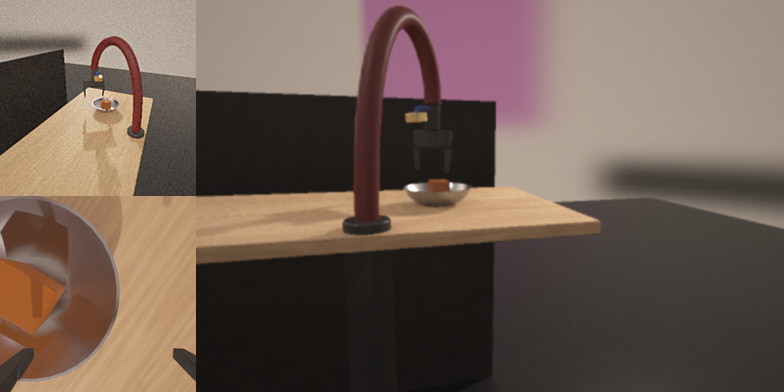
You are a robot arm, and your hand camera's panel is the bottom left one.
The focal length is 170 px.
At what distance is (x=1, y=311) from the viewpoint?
0.146 meters

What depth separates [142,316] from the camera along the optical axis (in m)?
0.219

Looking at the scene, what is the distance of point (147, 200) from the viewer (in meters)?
0.205

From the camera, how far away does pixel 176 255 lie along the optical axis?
0.699 feet

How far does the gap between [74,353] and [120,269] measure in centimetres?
11.0

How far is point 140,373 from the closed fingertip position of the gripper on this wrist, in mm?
115

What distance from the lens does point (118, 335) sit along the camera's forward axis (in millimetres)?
219

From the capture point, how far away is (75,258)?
0.196 m

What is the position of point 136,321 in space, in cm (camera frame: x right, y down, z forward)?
(4.7, 3.5, 21.9)

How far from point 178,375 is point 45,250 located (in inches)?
8.93

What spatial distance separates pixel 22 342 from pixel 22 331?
0.50 inches

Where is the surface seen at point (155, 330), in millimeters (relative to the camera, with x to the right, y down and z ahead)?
(70, 46, 221)

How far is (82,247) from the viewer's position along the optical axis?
184 millimetres

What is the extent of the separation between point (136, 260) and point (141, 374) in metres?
0.144

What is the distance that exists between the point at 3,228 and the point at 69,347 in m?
0.145

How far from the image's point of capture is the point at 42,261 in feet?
0.658

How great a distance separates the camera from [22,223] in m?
0.177

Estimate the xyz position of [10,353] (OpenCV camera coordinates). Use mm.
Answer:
(-97, 66, 187)

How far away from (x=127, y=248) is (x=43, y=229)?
97 mm
